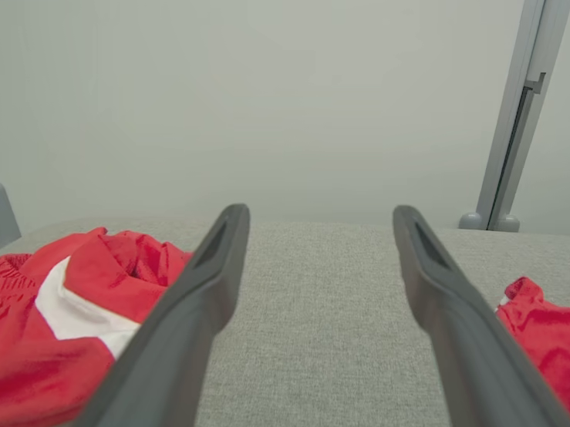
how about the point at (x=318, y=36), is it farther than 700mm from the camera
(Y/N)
N
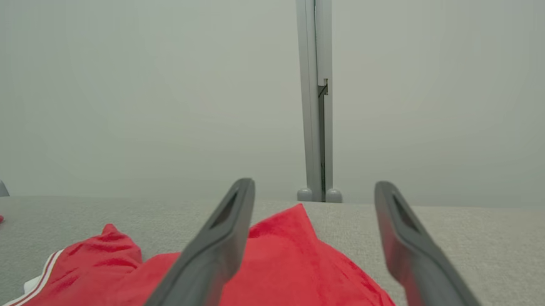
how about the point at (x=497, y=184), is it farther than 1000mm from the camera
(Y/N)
N
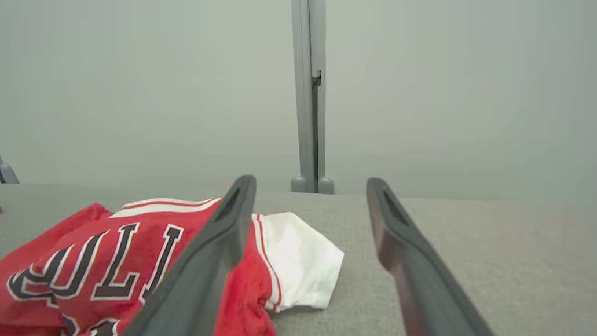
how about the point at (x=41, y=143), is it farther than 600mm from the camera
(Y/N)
Y
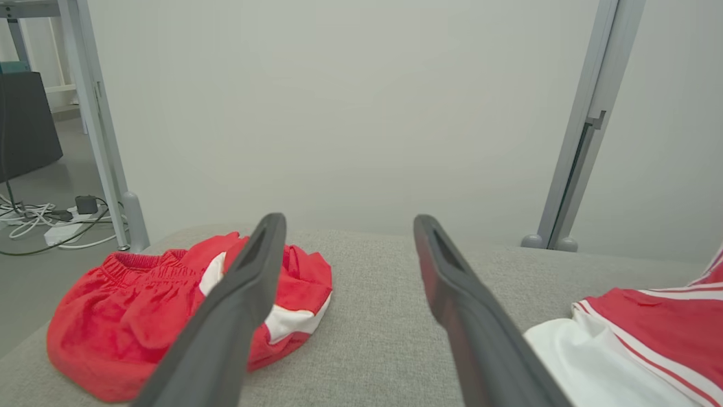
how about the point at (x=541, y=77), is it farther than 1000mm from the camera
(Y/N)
N
